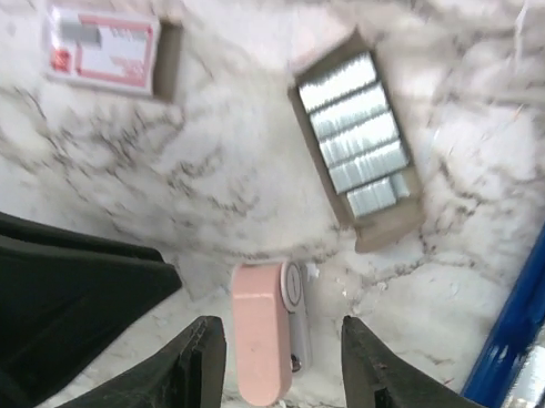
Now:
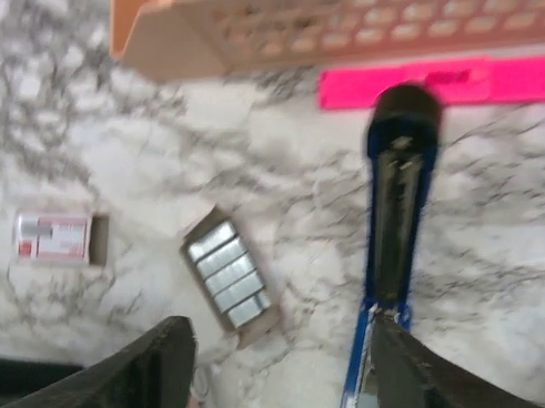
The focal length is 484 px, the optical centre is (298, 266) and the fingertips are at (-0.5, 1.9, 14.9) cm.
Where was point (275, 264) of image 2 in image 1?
[428, 134]
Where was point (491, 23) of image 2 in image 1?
out of view
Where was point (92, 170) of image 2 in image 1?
out of view
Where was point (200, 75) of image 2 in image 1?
out of view
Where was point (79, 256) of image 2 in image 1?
[137, 82]
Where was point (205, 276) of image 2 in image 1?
[321, 137]
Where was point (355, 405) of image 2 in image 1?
[519, 356]
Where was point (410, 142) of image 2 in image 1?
out of view
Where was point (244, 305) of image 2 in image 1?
[373, 188]
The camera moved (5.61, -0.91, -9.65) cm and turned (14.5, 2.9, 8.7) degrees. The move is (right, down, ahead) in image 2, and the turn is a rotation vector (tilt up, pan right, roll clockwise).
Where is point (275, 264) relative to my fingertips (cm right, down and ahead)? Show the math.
Match in image 1: (428, 134)
Lens distortion: small
Without the rotation = (428, 134) rotated by (-14.5, -2.9, -8.7) degrees = (386, 245)
Parallax in x = 386 - 275 = 111 px
Pixels from centre = 386 - 298 = 88 px
Depth = (focal length * move right - pixels from centre * move ahead) / parallax = (484 * 5.61 - 88 * (-9.65)) / 111 = (2715.24 - (-849.2)) / 111 = 3564.44 / 111 = 32.1 cm
Right of the camera = (x - centre x) * depth / focal length = (275 - 298) * 32.1 / 484 = -1.5 cm
Down from the camera = (y - centre y) * depth / focal length = (264 - 266) * 32.1 / 484 = -0.1 cm
Offset = (right, down, depth) - fingertips = (-1.5, -0.1, 32.1) - (-0.5, 1.9, 14.9) = (-1.0, -2.0, 17.2) cm
If I closed now, would that point be between the fingertips? no
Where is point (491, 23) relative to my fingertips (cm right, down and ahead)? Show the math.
Match in image 1: out of view, so can't triangulate
Estimated depth ~ 26.3 cm
Right of the camera ~ 10.6 cm
Down from the camera ~ -13.4 cm
Offset = (right, down, depth) - fingertips = (10.6, -13.4, 26.3) - (-0.5, 1.9, 14.9) = (11.1, -15.3, 11.4) cm
If I closed now, would that point be between the fingertips? no
